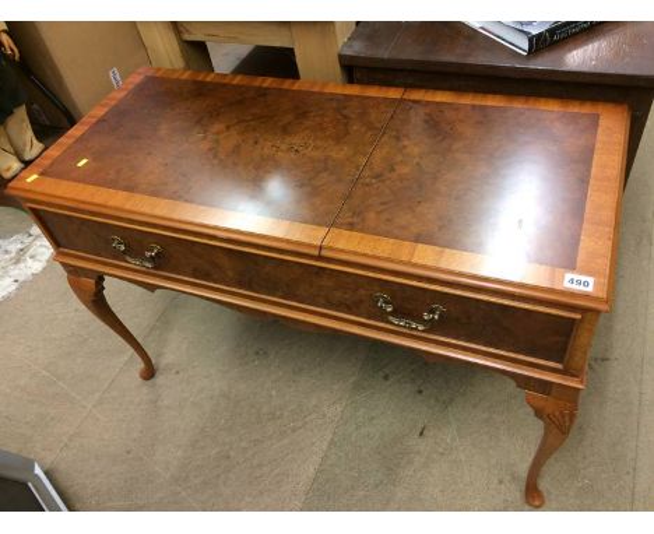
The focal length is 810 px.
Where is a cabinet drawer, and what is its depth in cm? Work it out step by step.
Position in the image: (327, 287)
Edge pixels: (38, 215), (566, 341)
Size in the image = √((566 - 38)² + (341 - 215)²) = 543 px
Physical size ≈ 88.3 cm
Depth = focal length × physical size / size in the image = 810 × 88.3 / 543 = 131.7 cm
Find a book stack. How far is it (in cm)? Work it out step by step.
Position in the image: (528, 32)
Edge pixels: (467, 24), (598, 23)
Size in the image = √((598 - 467)² + (24 - 23)²) = 131 px
Physical size ≈ 24.4 cm
Depth = focal length × physical size / size in the image = 810 × 24.4 / 131 = 150.9 cm
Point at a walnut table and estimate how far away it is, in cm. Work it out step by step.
Position in the image: (354, 217)
Edge pixels: (31, 167), (614, 259)
Size in the image = √((614 - 31)² + (259 - 167)²) = 590 px
Physical size ≈ 98.9 cm
Depth = focal length × physical size / size in the image = 810 × 98.9 / 590 = 135.8 cm
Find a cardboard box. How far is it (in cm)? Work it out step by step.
Position in the image: (77, 60)
Edge pixels: (27, 63), (147, 55)
Size in the image = √((147 - 27)² + (63 - 55)²) = 120 px
Physical size ≈ 35.3 cm
Depth = focal length × physical size / size in the image = 810 × 35.3 / 120 = 238.3 cm
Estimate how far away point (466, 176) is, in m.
1.330
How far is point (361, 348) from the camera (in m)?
1.915
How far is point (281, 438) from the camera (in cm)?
177.1
